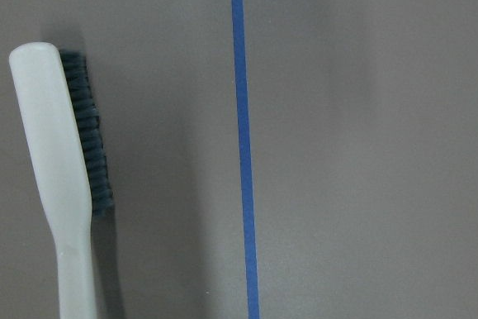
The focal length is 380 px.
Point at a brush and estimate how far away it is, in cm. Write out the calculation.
Location: (59, 114)
Endpoints: (40, 196), (108, 184)
Apparent size = sqrt((108 - 40)^2 + (196 - 184)^2) = 69 px
Physical size: about 5.7 cm
Distance = focal length * physical size / apparent size = 380 * 5.7 / 69 = 31.4 cm
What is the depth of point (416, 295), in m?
0.345
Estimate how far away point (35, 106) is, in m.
0.292
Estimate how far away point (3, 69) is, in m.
0.339
